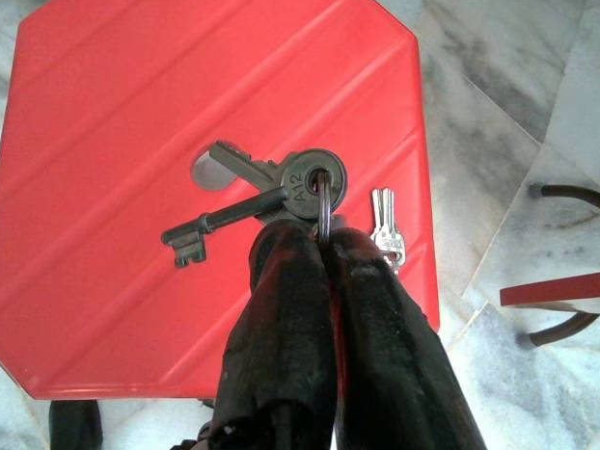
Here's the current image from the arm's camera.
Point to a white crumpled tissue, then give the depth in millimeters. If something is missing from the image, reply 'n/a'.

n/a

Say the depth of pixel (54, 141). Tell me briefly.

About 246mm from the camera.

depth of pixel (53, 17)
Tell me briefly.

Estimated at 263mm.

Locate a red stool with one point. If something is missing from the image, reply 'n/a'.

(135, 131)

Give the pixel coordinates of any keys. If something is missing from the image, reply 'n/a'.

(269, 198)

